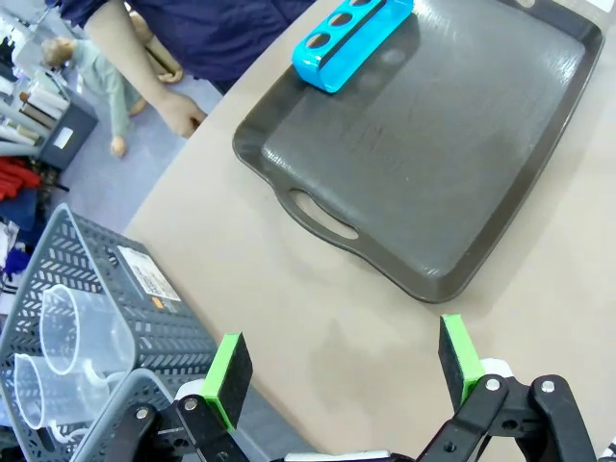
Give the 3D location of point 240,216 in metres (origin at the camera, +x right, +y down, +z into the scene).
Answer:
(-0.077, -0.023, 0.379)

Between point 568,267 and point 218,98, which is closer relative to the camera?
point 568,267

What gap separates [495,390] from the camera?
8.2cm

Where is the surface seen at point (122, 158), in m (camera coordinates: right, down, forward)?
(-1.169, -0.489, 1.929)

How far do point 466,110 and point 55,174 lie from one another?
9.514ft

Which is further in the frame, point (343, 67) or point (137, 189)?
point (137, 189)

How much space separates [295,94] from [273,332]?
0.264m

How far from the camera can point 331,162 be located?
351mm

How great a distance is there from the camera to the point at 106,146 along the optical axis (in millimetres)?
2052

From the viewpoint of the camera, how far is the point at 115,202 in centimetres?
184.2

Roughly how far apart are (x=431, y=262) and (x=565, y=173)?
0.161m

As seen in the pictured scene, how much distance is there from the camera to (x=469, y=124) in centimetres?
30.7

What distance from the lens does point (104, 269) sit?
281mm

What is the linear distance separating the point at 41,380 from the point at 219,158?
1.146ft

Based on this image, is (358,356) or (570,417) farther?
(358,356)

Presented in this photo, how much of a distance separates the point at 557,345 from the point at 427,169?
0.661 ft

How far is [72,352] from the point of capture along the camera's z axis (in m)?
0.321

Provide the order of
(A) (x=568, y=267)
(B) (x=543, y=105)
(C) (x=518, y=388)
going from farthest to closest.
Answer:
(B) (x=543, y=105), (A) (x=568, y=267), (C) (x=518, y=388)

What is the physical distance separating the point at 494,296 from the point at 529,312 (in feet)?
0.119

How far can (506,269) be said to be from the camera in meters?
0.270

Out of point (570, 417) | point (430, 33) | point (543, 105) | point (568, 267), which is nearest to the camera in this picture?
point (570, 417)

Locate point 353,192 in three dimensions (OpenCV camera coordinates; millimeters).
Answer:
(42, -43, 335)

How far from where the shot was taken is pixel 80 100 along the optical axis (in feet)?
6.870
